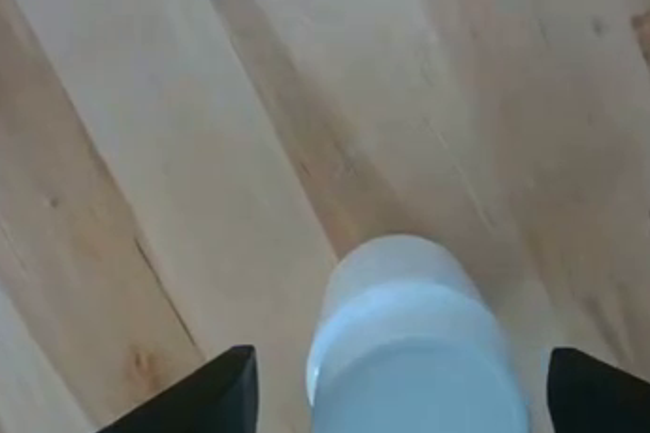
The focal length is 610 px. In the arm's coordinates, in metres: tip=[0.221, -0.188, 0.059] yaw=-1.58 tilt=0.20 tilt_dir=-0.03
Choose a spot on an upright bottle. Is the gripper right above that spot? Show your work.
Upright bottle: pixel (415, 416)
Spot straight below the gripper: (406, 374)
Offset right in the picture ≈ 0.000 m
Offset up in the picture ≈ -0.003 m
Picture right, in the arm's axes = (cos(yaw), sin(yaw)) = (cos(-1.58), sin(-1.58)) = (-0.009, -1.000)
Picture up, in the arm's axes = (-sin(yaw), cos(yaw)) = (1.000, -0.009)
Move = offset right × picture right + offset up × picture up = 0.000 × (-0.009, -1.000) + (-0.003) × (1.000, -0.009) = (-0.003, 0.000) m
New position = tip + move = (0.221, -0.188) + (-0.003, 0.000) = (0.218, -0.188) m
Length of the move = √((-0.003)² + 0.000²) = 0.003 m
Lined up (within 0.02 m)? 0.003 < 0.02, so yes
